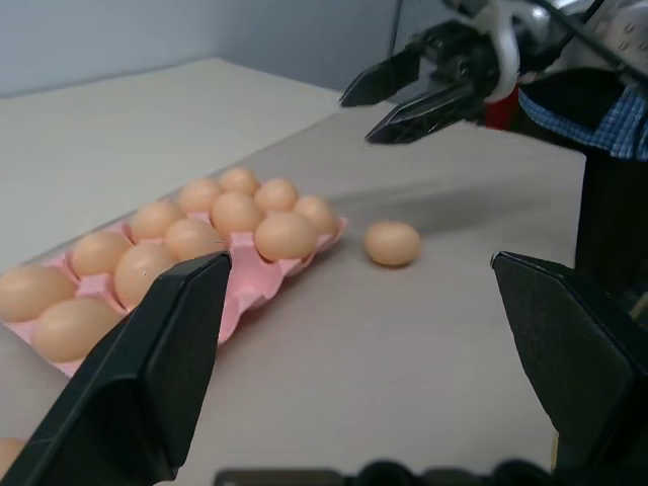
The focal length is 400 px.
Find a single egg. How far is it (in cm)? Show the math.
Pixel: (391, 243)
Edge pixels: (362, 244), (421, 244)
Size in pixels = 421 - 362 = 59 px
Actual size: about 4.8 cm
Depth = focal length * actual size / size in pixels = 400 * 4.8 / 59 = 32.5 cm
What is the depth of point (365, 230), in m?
0.38
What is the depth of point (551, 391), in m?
0.08
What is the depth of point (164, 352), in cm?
6.3
